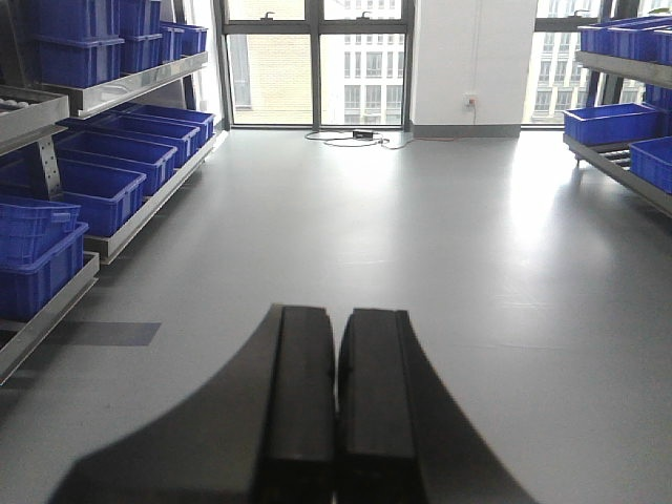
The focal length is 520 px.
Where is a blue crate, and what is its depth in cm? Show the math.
Position in the image: (74, 63)
Endpoints: (78, 87), (80, 42)
Size in the image = √((80 - 78)² + (87 - 42)²) = 45 px
Physical size ≈ 14.7 cm
Depth = focal length · physical size / size in the image = 520 · 14.7 / 45 = 169.9 cm
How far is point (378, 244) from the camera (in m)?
2.411
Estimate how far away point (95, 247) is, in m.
1.912
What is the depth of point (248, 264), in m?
2.217
